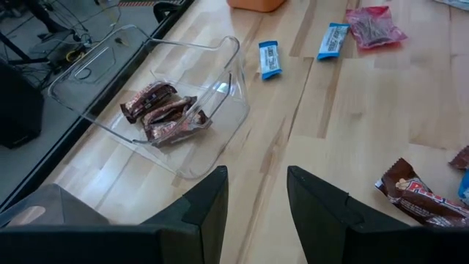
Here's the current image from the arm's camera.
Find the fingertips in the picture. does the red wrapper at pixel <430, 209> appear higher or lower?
Lower
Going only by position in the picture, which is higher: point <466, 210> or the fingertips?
The fingertips
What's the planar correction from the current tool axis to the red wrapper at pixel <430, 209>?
Right 158 millimetres, then down 76 millimetres
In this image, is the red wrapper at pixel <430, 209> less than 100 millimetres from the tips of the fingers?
No
